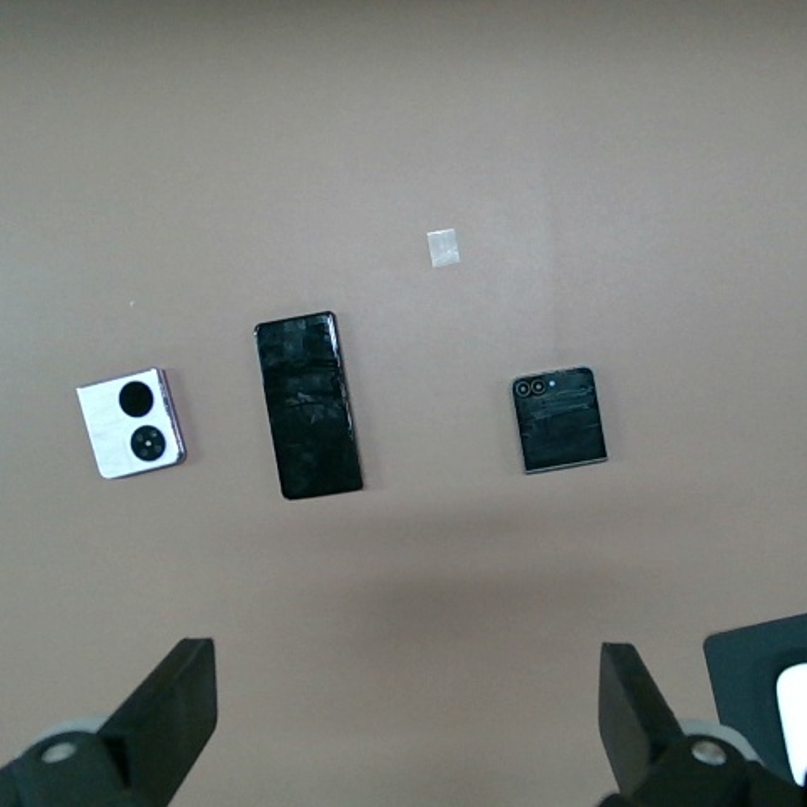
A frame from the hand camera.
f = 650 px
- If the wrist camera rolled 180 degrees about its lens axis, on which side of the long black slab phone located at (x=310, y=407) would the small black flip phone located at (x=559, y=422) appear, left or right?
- left
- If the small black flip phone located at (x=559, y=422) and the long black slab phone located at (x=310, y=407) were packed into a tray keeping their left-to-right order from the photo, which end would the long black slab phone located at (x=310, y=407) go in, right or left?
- left
